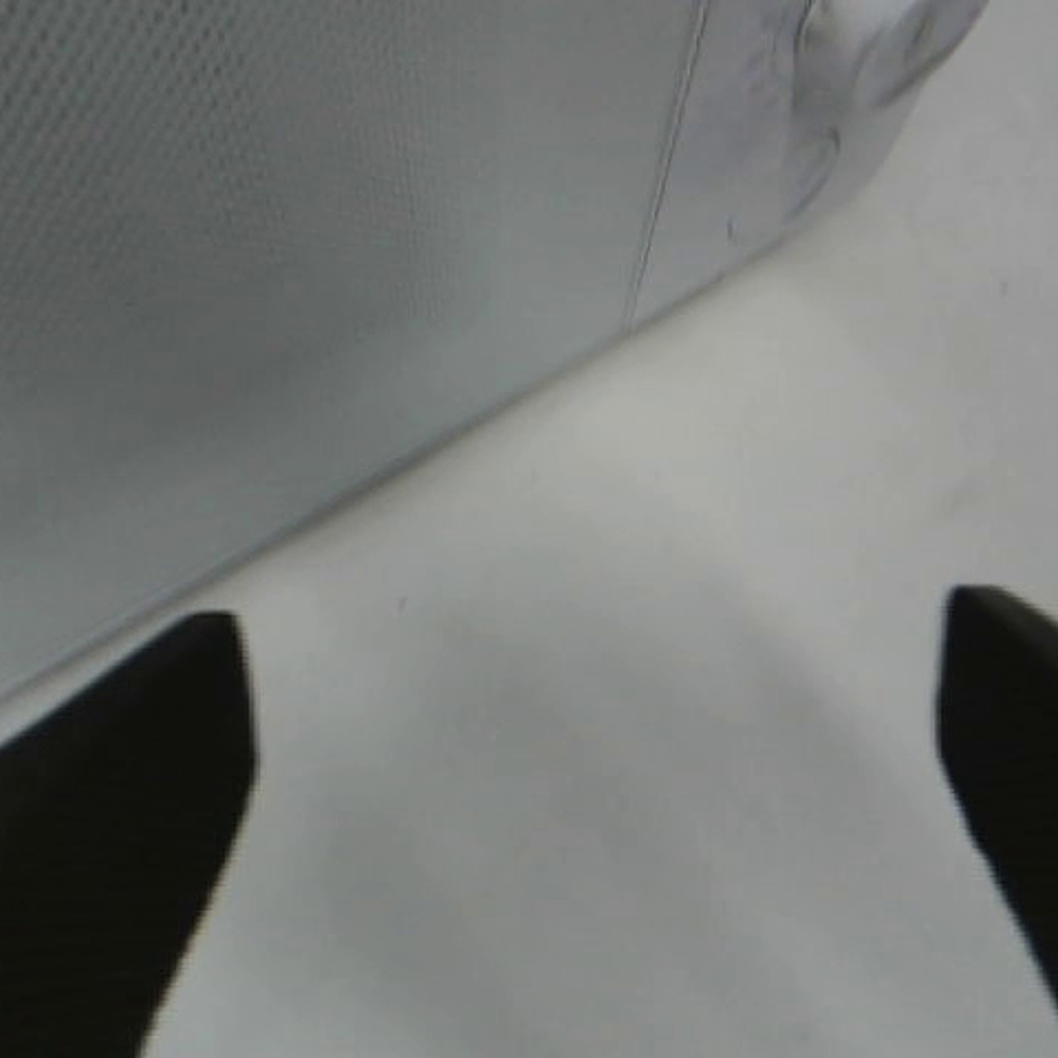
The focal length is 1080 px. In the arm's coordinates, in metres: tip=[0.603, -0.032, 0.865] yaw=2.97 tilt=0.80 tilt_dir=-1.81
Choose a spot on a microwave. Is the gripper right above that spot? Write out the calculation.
Microwave: pixel (232, 252)
Going straight down, the gripper lands at: (536, 875)
Gap right in the image ≈ -0.053 m
Gap up in the image ≈ 0.077 m
Image right, in the arm's axes = (cos(yaw), sin(yaw)) = (cos(2.97), sin(2.97)) = (-0.985, 0.171)
Image up, in the arm's axes = (-sin(yaw), cos(yaw)) = (-0.171, -0.985)
Move = gap right × image right + gap up × image up = -0.053 × (-0.985, 0.171) + 0.077 × (-0.171, -0.985) = (0.039, -0.085) m
Target = tip + move = (0.603, -0.032) + (0.039, -0.085) = (0.642, -0.117) m
Length of the move = √(0.039² + (-0.085)²) = 0.094 m
Lined up (within 0.02 m)? 0.094 ≥ 0.02, so no
